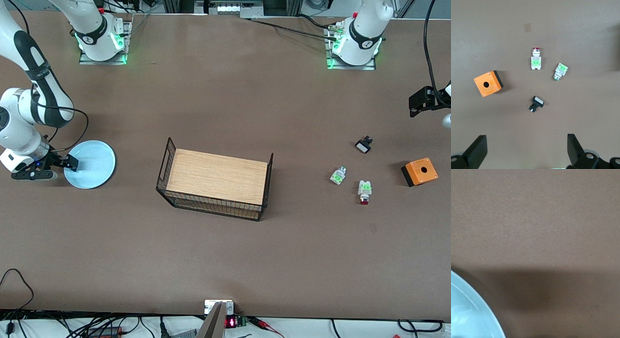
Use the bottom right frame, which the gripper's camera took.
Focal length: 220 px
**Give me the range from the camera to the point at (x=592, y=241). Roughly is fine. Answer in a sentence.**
I'd estimate 16 cm.

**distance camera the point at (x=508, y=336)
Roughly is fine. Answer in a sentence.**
I'd say 16 cm.

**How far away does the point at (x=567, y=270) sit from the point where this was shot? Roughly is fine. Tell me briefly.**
16 cm, roughly.

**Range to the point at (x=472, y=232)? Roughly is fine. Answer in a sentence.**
I'd say 16 cm.

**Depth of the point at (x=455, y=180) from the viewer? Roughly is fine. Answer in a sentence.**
I'd estimate 15 cm.

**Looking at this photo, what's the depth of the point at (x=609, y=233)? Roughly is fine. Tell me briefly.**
Around 16 cm.

